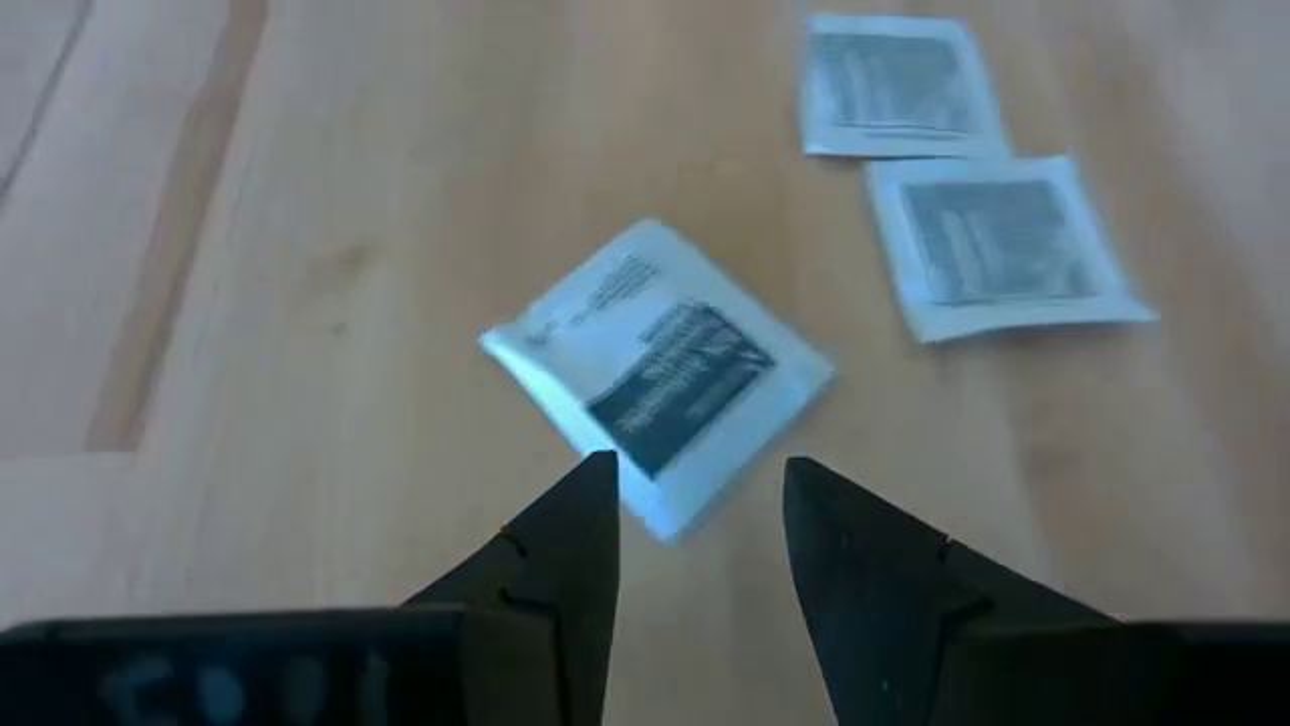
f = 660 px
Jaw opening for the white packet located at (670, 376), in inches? 2.2 inches
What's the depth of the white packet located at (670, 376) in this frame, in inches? 5.4 inches
